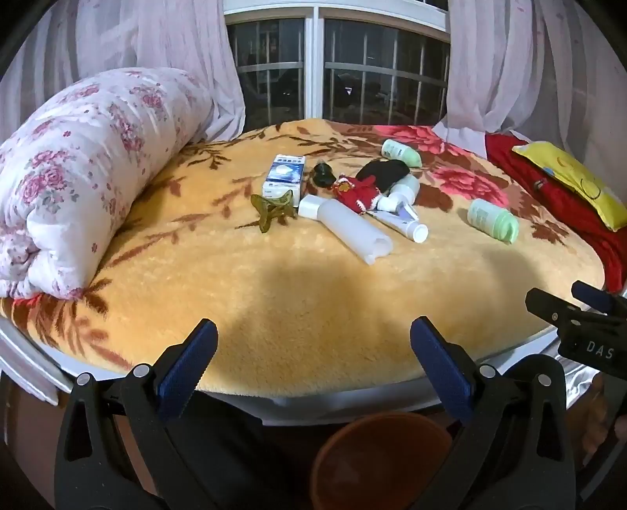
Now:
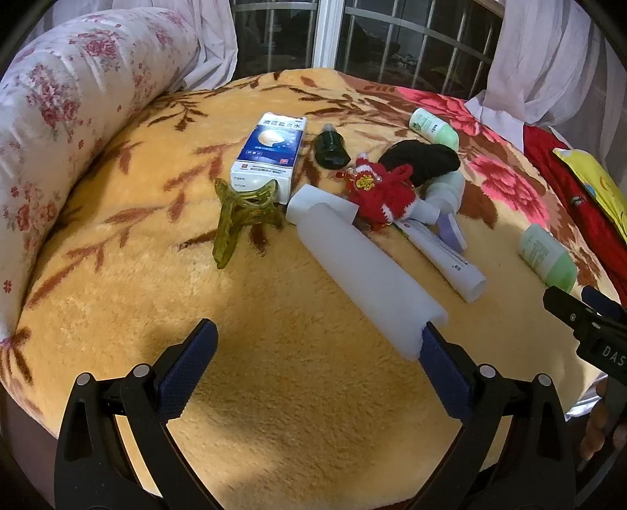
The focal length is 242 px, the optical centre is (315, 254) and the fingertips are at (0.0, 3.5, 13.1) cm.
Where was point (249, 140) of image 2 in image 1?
[269, 171]
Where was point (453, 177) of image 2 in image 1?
[409, 180]
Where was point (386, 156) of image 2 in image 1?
[359, 173]
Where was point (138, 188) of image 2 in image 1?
[192, 204]
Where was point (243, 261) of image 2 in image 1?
[276, 231]
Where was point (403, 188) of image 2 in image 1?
[370, 189]
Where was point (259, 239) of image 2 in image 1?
[283, 223]
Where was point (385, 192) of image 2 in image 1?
[357, 193]
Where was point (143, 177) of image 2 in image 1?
[194, 198]
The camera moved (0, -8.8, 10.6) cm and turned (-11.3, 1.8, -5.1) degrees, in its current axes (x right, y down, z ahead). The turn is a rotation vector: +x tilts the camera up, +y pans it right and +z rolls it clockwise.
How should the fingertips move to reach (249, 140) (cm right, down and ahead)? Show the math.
Same point in image 1: (269, 171)
Lens distortion: too large to triangulate
Depth by eye ≈ 20.4 cm
Right of the camera ≈ -6.3 cm
Down from the camera ≈ -10.8 cm
From the fingertips = (right, down, depth) − fingertips = (-6.3, -10.8, 20.4) − (0.0, 3.5, 13.1) = (-6.3, -14.3, 7.3) cm
Is that point where the fingertips would close? no
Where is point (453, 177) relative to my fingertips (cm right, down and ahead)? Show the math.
Same point in image 1: (409, 180)
Lens distortion: too large to triangulate
Depth by eye ≈ 22.1 cm
Right of the camera ≈ 15.0 cm
Down from the camera ≈ -8.3 cm
From the fingertips = (right, down, depth) − fingertips = (15.0, -8.3, 22.1) − (0.0, 3.5, 13.1) = (15.0, -11.8, 9.0) cm
Is that point where the fingertips would close? no
